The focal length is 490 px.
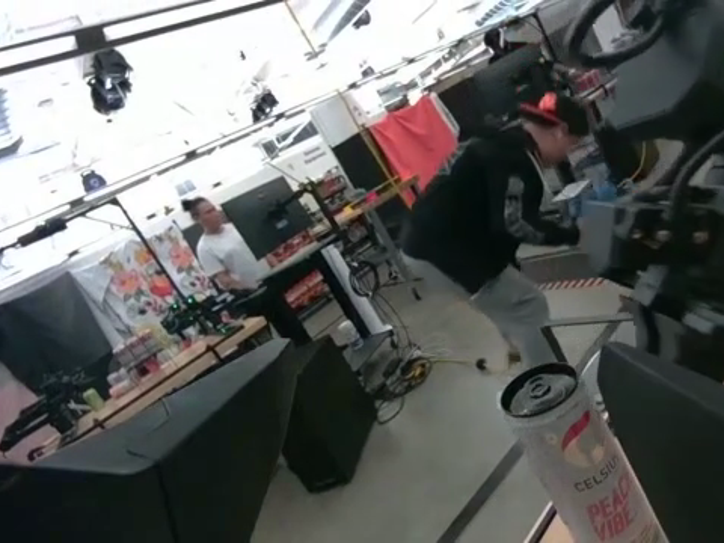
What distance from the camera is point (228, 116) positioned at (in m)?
4.87

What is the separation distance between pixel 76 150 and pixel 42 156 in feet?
0.76

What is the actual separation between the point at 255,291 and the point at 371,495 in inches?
64.78

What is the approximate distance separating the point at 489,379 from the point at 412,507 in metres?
0.86

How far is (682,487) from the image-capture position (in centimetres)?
7.5

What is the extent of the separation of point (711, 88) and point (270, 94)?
5.22 m

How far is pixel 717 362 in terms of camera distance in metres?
0.25

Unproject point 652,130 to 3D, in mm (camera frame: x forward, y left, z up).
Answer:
(233, -146, 71)

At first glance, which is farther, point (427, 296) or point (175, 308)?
point (427, 296)

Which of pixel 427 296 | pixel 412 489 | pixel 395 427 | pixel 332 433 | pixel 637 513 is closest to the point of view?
pixel 637 513

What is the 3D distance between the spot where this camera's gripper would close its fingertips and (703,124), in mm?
202

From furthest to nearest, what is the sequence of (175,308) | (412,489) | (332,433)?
(175,308) → (332,433) → (412,489)

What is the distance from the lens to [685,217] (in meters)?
0.23

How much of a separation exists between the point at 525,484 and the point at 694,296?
1.69 m

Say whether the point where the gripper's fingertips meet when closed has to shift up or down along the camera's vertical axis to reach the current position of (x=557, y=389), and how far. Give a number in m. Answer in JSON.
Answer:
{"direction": "down", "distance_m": 0.059}

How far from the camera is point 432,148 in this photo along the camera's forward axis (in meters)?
5.36

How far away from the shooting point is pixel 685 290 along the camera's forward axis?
0.25 m

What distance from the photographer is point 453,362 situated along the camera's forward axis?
298.2cm

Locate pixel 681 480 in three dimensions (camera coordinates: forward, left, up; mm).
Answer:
(75, -52, -34)

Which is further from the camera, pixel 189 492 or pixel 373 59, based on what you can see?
pixel 373 59

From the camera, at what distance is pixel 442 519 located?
179.6 centimetres

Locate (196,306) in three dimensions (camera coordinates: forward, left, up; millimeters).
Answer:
(3220, 1047, -228)

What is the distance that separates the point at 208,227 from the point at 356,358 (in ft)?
4.53

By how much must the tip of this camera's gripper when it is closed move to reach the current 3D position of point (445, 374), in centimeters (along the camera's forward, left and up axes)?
(278.2, -48.5, -59.9)

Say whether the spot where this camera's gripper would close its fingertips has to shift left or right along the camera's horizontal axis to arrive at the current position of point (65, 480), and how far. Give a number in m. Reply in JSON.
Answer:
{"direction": "left", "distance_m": 0.046}

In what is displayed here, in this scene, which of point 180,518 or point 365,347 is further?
point 365,347

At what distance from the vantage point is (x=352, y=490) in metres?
2.32
